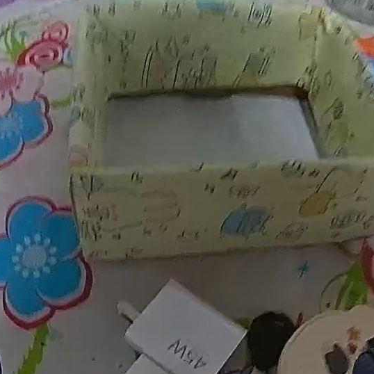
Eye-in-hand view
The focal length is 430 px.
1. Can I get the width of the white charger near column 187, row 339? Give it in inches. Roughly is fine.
2 inches
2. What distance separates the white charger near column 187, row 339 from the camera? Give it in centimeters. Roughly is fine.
24 centimeters
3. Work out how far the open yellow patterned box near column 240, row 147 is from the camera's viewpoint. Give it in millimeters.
329 millimeters
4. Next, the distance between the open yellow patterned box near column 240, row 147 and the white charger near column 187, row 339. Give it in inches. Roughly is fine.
6 inches
